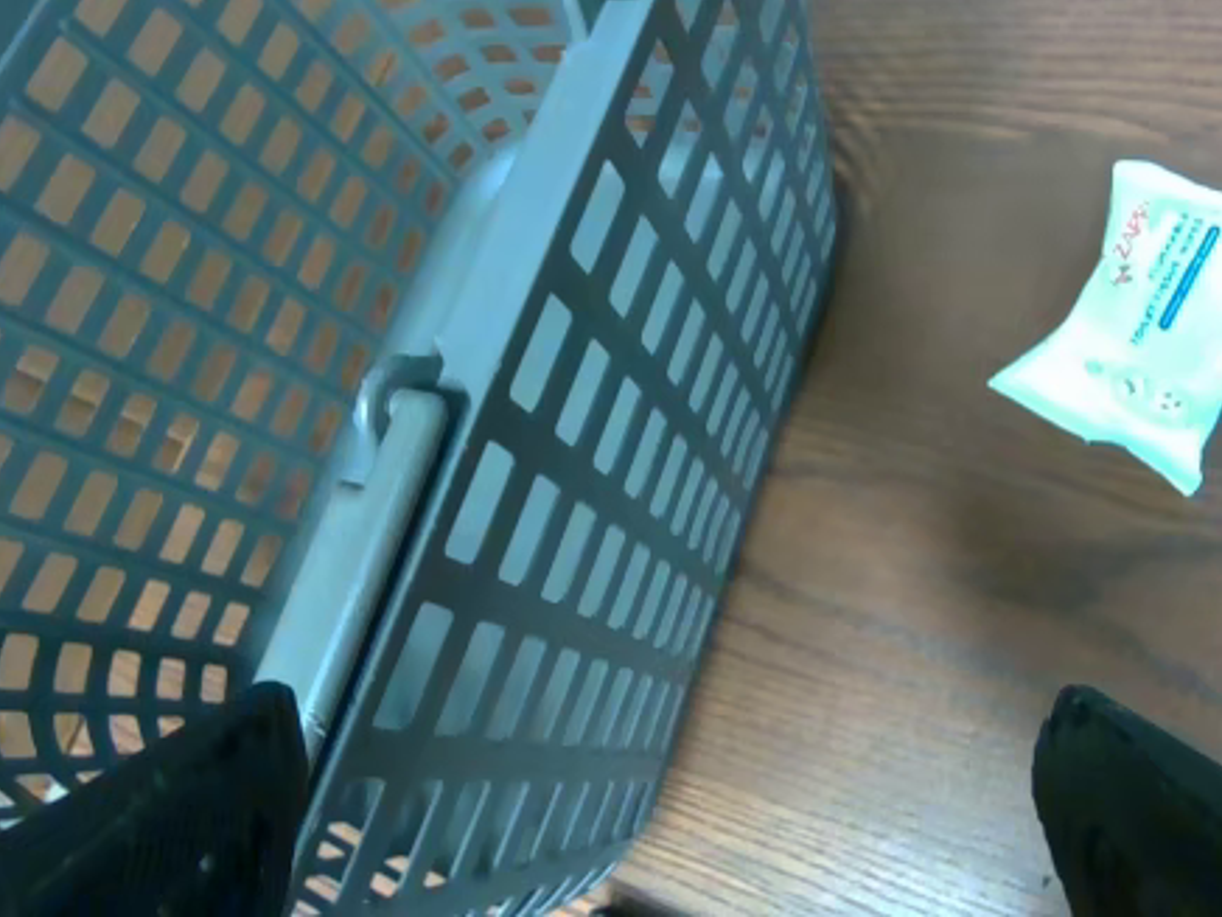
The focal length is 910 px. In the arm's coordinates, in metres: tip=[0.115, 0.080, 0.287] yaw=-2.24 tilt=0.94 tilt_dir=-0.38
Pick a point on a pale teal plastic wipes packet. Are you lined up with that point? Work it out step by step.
Pale teal plastic wipes packet: at (1125, 379)
Spot straight below the gripper: (934, 810)
Error right in the picture ≈ 0.094 m
Error up in the picture ≈ 0.158 m
Picture right, in the arm's axes = (cos(yaw), sin(yaw)) = (cos(-2.24), sin(-2.24)) = (-0.620, -0.784)
Picture up, in the arm's axes = (-sin(yaw), cos(yaw)) = (0.784, -0.620)
Move = error right × picture right + error up × picture up = 0.094 × (-0.620, -0.784) + 0.158 × (0.784, -0.620) = (0.066, -0.172) m
New position = tip + move = (0.115, 0.080) + (0.066, -0.172) = (0.181, -0.092) m
Length of the move = √(0.066² + (-0.172)²) = 0.184 m
Lined up (within 0.02 m)? 0.184 ≥ 0.02, so no
